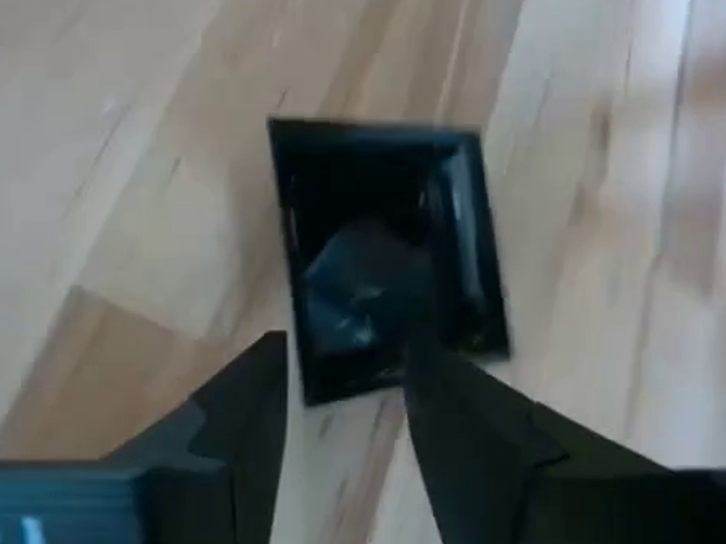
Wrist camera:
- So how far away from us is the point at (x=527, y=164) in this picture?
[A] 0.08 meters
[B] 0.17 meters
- B
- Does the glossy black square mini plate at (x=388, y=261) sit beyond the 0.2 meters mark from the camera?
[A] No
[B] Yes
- A
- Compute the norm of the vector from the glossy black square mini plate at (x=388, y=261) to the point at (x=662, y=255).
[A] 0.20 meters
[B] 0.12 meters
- B
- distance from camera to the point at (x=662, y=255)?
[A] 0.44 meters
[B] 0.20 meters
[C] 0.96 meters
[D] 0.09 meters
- B
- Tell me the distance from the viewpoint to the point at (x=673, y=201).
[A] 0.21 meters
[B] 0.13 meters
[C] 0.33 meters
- A
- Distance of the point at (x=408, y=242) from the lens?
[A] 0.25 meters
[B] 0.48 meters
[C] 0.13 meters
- C
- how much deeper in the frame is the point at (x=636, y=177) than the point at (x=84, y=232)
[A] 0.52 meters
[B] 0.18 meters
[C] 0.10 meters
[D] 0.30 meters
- C
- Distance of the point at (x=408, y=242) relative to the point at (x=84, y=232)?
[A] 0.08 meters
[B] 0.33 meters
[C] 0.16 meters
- A
